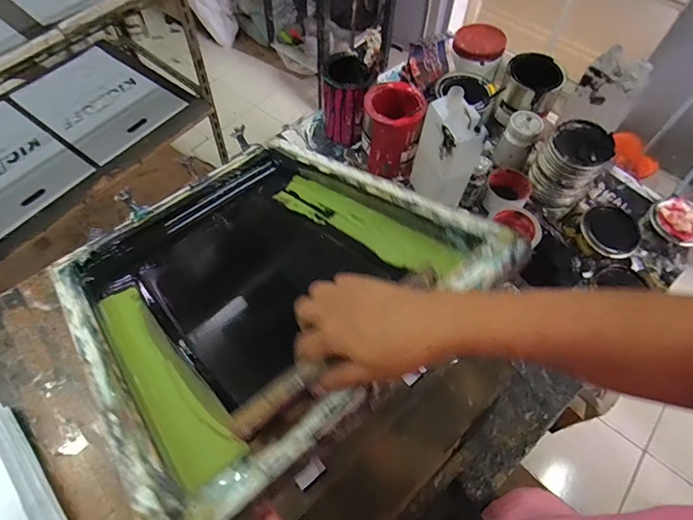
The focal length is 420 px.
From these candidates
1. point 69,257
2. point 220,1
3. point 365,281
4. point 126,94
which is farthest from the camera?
point 220,1

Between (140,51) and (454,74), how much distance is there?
1416mm

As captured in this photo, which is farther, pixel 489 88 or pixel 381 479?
pixel 381 479

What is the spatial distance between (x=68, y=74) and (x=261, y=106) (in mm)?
916

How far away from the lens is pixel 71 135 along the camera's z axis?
1366mm

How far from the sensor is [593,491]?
5.094ft

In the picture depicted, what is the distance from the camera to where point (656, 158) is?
1908mm

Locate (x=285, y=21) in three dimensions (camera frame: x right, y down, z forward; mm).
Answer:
(-302, -1186, 2109)

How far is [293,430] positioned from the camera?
37.2 centimetres

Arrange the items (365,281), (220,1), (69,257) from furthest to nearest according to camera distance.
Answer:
1. (220,1)
2. (69,257)
3. (365,281)

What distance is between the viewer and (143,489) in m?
0.37

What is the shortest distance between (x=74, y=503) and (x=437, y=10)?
2386mm

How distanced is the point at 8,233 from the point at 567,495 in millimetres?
2015

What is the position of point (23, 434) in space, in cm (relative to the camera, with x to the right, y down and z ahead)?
(-45.9, 24.8, 60.3)

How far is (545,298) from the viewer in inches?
12.78

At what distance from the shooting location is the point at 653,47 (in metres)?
1.80

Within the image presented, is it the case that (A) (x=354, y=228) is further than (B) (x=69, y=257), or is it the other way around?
(B) (x=69, y=257)

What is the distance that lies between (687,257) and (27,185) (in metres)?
1.70

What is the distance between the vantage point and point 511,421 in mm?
642

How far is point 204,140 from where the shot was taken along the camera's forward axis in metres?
2.08

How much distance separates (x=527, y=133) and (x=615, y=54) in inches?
6.92

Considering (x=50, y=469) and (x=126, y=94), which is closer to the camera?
(x=50, y=469)

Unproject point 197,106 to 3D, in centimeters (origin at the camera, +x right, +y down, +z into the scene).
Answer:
(-51.9, -53.7, 148.1)
